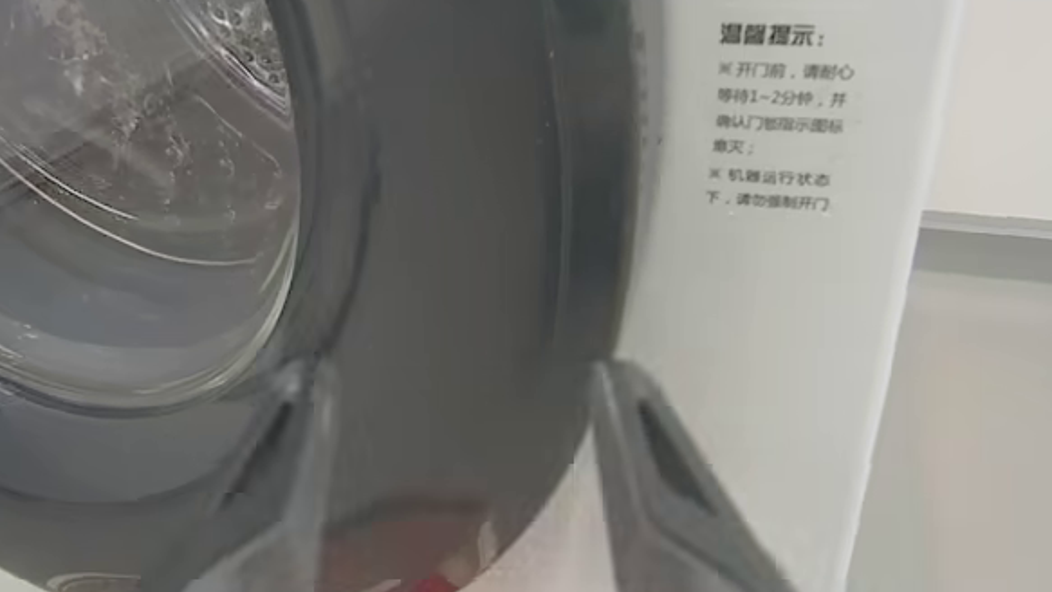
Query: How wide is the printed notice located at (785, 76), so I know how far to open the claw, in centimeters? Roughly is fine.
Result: 3 centimeters.
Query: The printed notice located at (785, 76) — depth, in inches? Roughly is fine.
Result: 8 inches.
